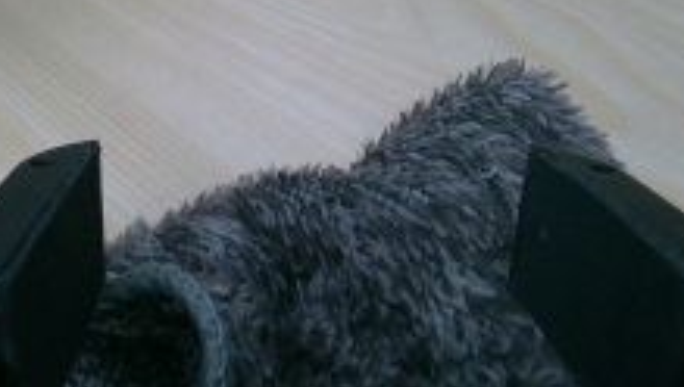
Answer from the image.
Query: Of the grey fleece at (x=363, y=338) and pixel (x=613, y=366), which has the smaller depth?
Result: pixel (x=613, y=366)
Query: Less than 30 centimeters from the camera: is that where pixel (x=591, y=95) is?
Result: Yes
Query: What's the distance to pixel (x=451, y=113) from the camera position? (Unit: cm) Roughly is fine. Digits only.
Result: 14
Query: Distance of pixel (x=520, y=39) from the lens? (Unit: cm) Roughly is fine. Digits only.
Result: 20
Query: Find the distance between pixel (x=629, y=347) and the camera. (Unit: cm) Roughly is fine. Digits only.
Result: 8
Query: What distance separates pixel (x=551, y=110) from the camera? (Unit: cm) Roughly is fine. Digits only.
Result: 14
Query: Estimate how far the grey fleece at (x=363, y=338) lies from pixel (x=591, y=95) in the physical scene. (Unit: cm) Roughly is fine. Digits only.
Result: 10
